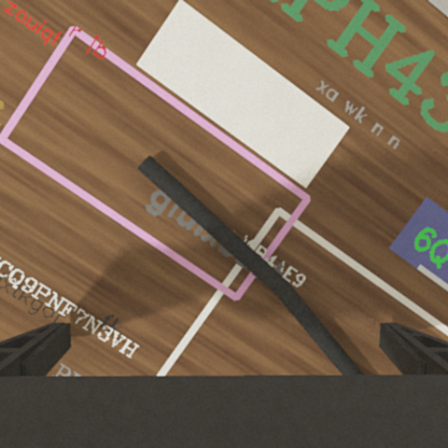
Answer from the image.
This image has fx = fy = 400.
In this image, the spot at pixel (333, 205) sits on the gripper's right.
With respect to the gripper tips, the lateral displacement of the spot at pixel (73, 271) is fifty-five millimetres to the left.
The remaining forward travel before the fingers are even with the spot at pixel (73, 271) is six millimetres.
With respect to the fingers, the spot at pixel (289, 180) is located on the right.
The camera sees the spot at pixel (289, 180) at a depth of one hundred forty-five millimetres.
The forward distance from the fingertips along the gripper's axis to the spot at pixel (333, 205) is eight millimetres.
